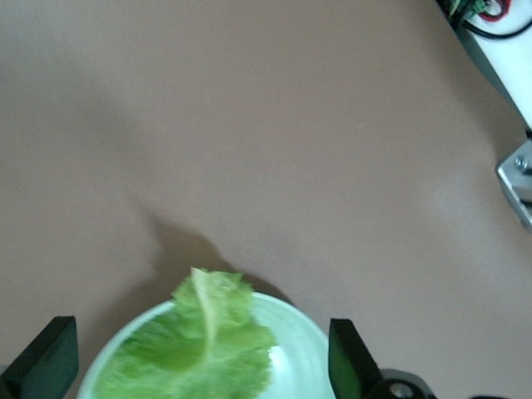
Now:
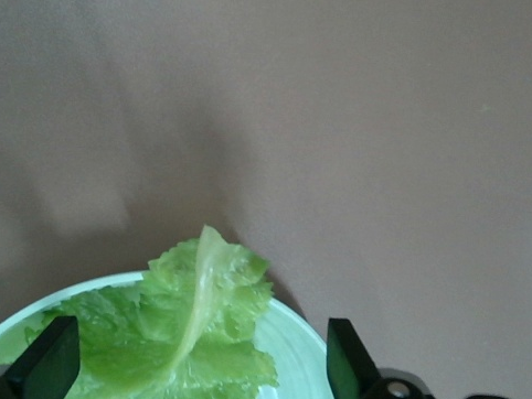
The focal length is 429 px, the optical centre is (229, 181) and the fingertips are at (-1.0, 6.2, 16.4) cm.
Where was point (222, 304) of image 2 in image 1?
[222, 305]
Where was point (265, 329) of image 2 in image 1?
[260, 311]
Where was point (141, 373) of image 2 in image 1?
[191, 360]
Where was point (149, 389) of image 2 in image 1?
[198, 368]
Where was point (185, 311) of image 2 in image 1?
[203, 315]
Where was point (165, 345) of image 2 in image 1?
[200, 340]
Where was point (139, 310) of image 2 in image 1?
[178, 323]
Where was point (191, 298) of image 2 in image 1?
[202, 307]
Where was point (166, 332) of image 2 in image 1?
[198, 332]
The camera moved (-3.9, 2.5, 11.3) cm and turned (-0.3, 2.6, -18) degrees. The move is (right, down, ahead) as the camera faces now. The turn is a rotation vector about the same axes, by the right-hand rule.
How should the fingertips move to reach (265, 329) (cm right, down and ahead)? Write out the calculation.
Match in image 1: (260, 311)
Lens distortion: small
With the camera's turn undone = (260, 311) rotated by (0.3, -2.6, 18) degrees = (200, 309)
Parallax in x = 200 - 265 = -65 px
Pixels from centre = 200 - 229 = -29 px
Depth = (focal length * move right - pixels from centre * move ahead) / parallax = (429 * (-3.9) - (-29) * 11.3) / (-65) = (-1673.1 - (-327.7)) / (-65) = -1345.4 / (-65) = 20.7 cm
Right of the camera = (x - centre x) * depth / focal length = (265 - 229) * 20.7 / 429 = 1.7 cm
Down from the camera = (y - centre y) * depth / focal length = (329 - 181) * 20.7 / 429 = 7.1 cm
Offset = (right, down, depth) - fingertips = (1.7, 7.1, 20.7) - (-1.0, 6.2, 16.4) = (2.7, 0.9, 4.3) cm
Would the fingertips close on that exact spot? no
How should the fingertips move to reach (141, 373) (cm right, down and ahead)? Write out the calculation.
Match in image 1: (191, 360)
Lens distortion: small
With the camera's turn undone = (191, 360) rotated by (0.3, -2.6, 18) degrees = (118, 335)
Parallax in y = 335 - 373 = -38 px
Pixels from centre = 335 - 181 = 154 px
Depth = (focal length * move down - pixels from centre * move ahead) / parallax = (429 * 2.5 - 154 * 11.3) / (-38) = (1072.5 - 1740.2) / (-38) = -667.7 / (-38) = 17.6 cm
Right of the camera = (x - centre x) * depth / focal length = (141 - 229) * 17.6 / 429 = -3.6 cm
Down from the camera = (y - centre y) * depth / focal length = (373 - 181) * 17.6 / 429 = 7.9 cm
Offset = (right, down, depth) - fingertips = (-3.6, 7.9, 17.6) - (-1.0, 6.2, 16.4) = (-2.6, 1.7, 1.2) cm
Would the fingertips close on that exact spot? maybe
